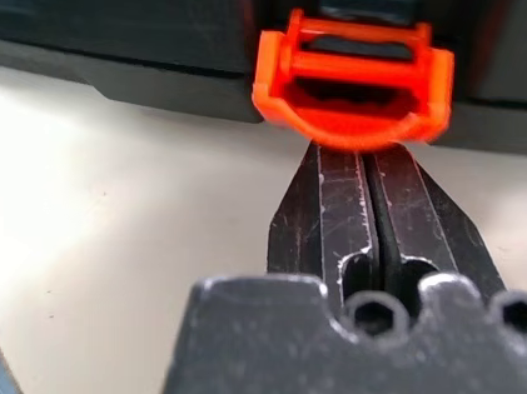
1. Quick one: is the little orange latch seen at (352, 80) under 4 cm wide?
Yes
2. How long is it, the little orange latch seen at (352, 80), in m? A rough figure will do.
0.03 m
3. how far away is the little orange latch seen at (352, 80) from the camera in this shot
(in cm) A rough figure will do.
7 cm
